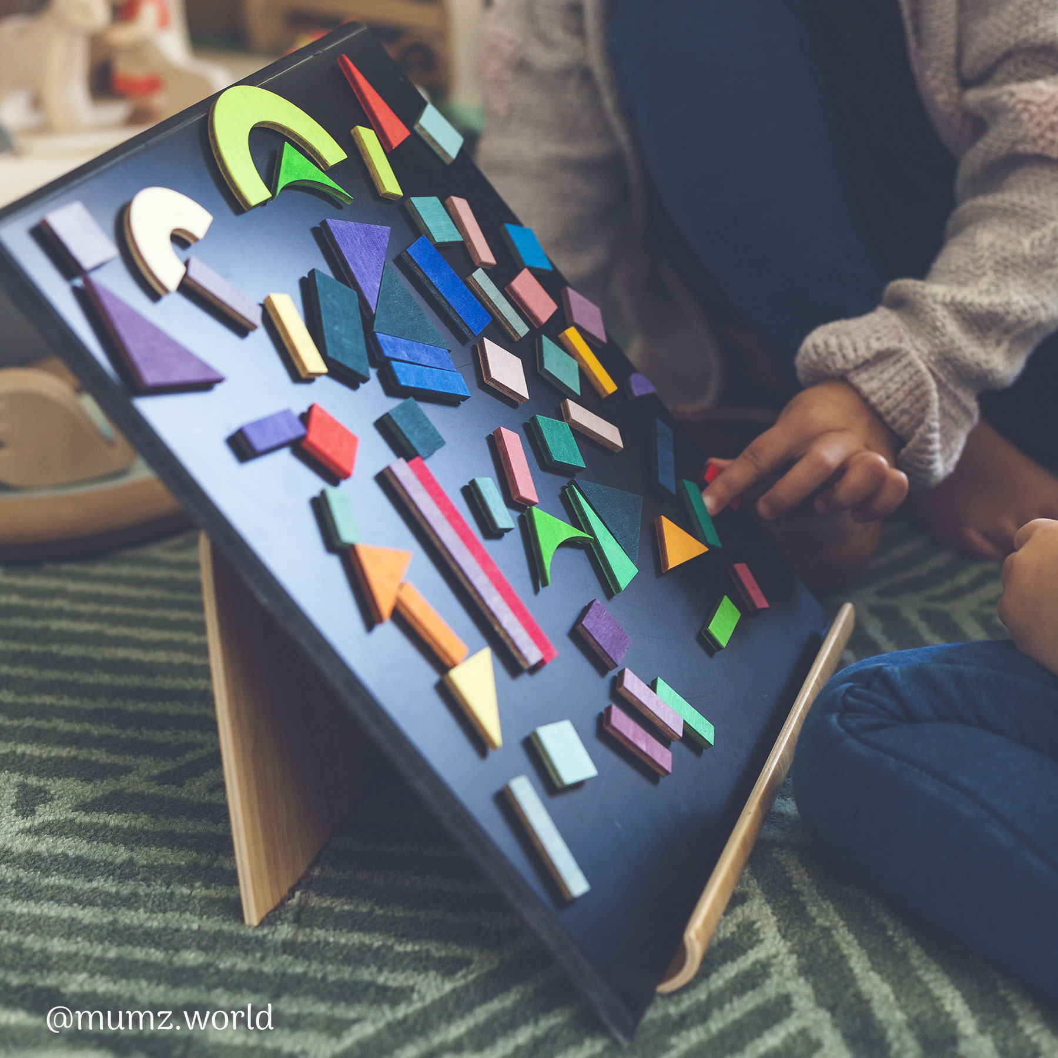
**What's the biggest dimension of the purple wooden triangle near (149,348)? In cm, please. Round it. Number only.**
6

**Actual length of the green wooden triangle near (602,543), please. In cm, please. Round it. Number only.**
6

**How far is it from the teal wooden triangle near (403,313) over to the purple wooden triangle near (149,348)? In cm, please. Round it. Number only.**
14

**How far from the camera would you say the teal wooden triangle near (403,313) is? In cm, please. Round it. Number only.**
59

